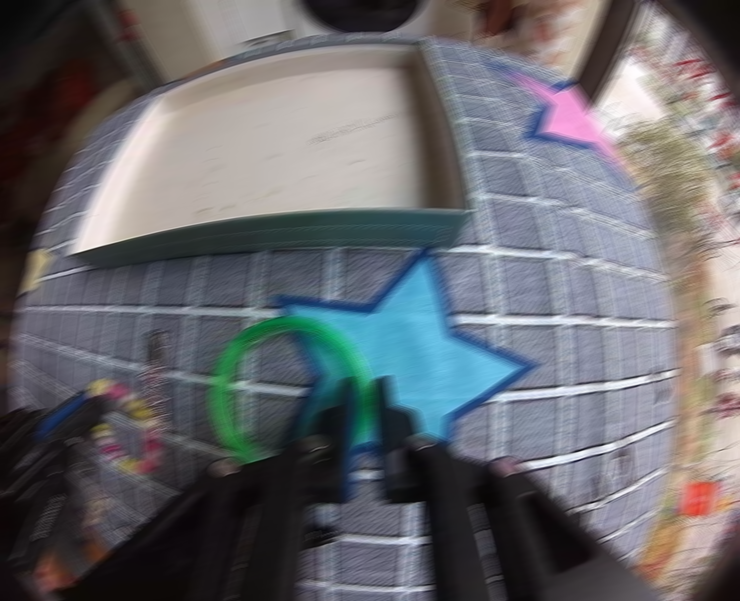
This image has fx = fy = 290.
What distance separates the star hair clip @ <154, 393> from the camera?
132 mm.
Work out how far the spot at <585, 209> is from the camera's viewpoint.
149 mm.
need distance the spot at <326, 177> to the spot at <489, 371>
144 mm.
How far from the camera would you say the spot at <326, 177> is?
159 mm.
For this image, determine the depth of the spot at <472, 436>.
123 mm.
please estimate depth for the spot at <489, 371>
130 mm.
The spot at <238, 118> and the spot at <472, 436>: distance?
287 mm.
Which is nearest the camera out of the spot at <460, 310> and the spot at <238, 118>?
The spot at <460, 310>.
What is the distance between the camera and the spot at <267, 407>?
133 mm.
